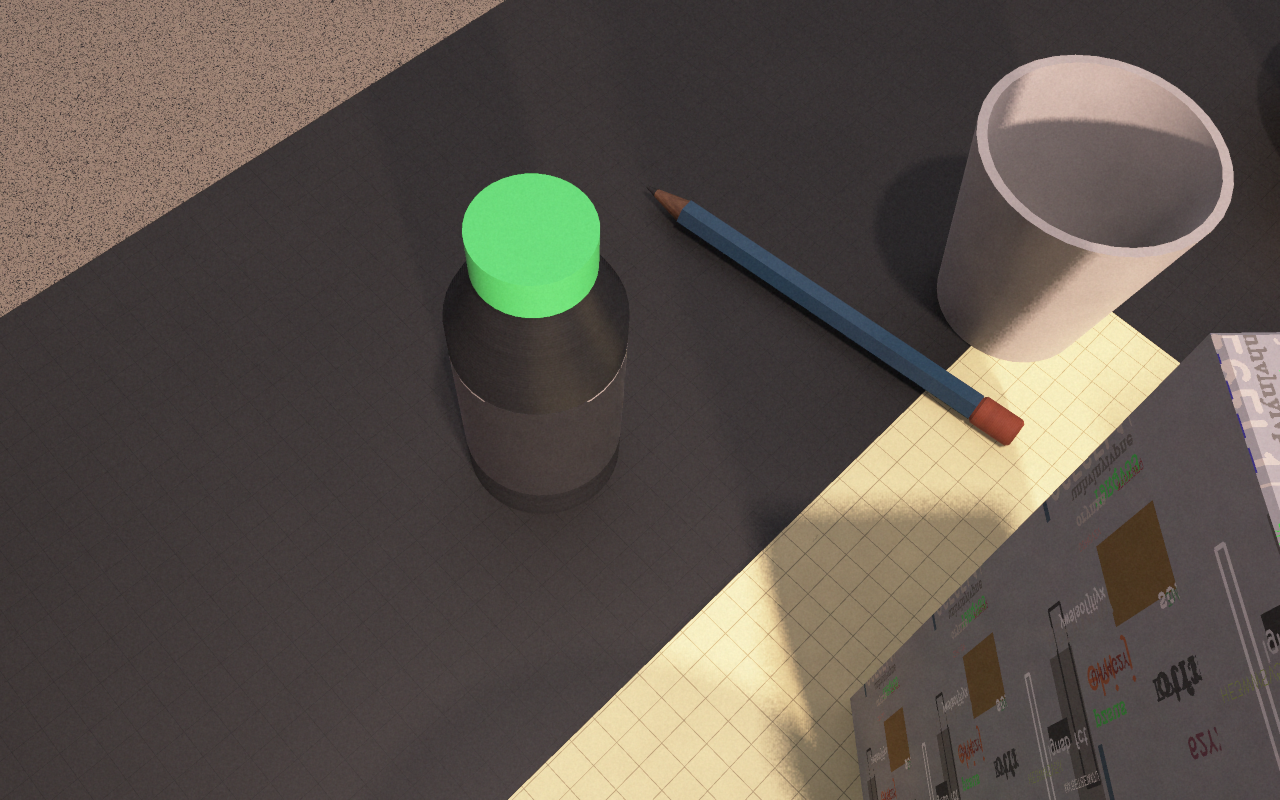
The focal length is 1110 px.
[request] How far apart are the pencil at pixel 845,319 and the cup at pixel 1087,183 in real space, point to point?
(a) 3 cm
(b) 5 cm
(c) 9 cm
[reply] (c) 9 cm
[request] teleop here, will the bottle at pixel 537,344 fit between the pads at 7 cm open?
(a) No
(b) Yes
[reply] (b) Yes
